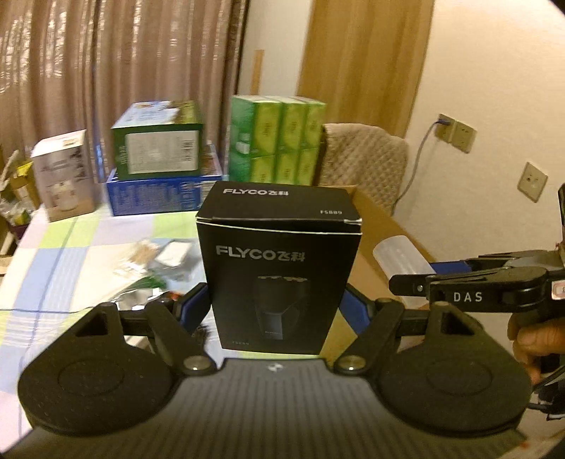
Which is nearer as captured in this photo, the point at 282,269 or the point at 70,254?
the point at 282,269

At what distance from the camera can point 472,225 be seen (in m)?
0.708

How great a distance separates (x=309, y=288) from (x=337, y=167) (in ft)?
2.578

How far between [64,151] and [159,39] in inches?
43.28

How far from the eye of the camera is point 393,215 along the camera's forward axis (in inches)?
41.88

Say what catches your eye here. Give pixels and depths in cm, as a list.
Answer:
- green box (159, 148): 50.6 cm
- table (71, 254): 42.9 cm
- blue box (159, 192): 56.3 cm
- white box (64, 180): 45.9 cm
- quilted cover (367, 155): 87.1 cm
- black box (279, 268): 11.0 cm

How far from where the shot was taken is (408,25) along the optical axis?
655mm

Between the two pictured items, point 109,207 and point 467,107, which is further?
point 467,107

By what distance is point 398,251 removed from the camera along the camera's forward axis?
0.240m

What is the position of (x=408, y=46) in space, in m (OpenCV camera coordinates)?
(0.485, -0.648, 0.707)

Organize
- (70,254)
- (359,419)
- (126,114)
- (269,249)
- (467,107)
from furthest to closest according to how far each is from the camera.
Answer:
(467,107)
(126,114)
(70,254)
(269,249)
(359,419)

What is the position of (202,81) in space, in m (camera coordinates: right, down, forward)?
(-0.412, -0.808, 1.305)

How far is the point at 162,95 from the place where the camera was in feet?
4.279

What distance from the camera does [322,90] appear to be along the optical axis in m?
0.735

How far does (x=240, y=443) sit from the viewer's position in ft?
0.117

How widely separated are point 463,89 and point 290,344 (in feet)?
3.166

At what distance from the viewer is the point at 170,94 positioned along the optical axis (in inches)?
51.17

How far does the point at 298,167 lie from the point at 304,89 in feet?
0.811
